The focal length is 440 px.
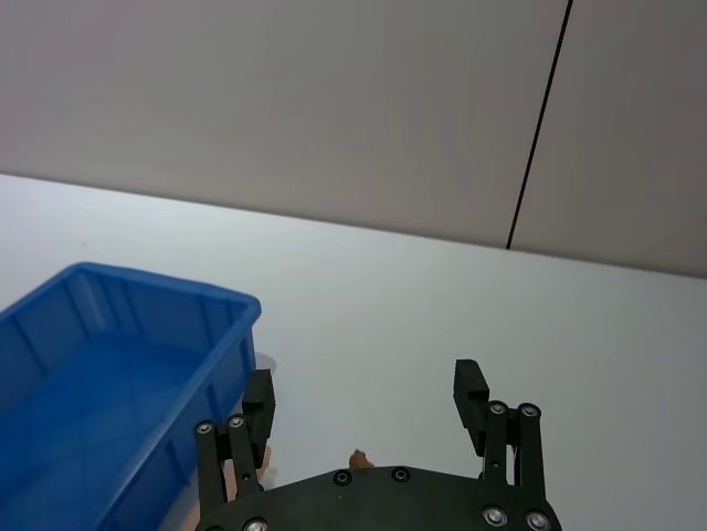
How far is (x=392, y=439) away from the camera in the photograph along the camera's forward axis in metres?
0.324

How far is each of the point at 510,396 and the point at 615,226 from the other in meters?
0.270

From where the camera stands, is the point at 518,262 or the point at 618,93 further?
the point at 518,262

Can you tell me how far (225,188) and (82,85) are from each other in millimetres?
230

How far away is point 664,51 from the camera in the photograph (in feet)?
1.311

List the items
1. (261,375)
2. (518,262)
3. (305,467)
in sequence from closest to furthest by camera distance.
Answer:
(261,375), (305,467), (518,262)

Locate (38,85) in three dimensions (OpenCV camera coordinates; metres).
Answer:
(-0.433, -0.249, 0.596)

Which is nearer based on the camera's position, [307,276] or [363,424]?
[363,424]

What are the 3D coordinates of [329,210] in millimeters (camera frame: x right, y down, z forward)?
(-29, -74, 589)

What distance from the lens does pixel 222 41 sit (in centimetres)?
50.1

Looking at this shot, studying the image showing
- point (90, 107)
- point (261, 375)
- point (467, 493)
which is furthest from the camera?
point (90, 107)

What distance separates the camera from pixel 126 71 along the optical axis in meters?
0.552

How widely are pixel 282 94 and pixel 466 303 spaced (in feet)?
1.061

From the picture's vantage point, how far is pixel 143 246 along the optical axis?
1.740ft

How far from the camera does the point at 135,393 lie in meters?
0.348

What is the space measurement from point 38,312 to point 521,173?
48.9 centimetres

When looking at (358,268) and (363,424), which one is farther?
(358,268)

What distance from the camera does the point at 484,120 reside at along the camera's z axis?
0.475m

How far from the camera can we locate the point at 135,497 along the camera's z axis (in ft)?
0.766

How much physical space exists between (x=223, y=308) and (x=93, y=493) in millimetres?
149

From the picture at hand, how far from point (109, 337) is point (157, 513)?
0.192 metres

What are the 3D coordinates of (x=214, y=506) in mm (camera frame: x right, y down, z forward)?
(-38, 67, 120)

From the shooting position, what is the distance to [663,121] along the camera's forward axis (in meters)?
0.429
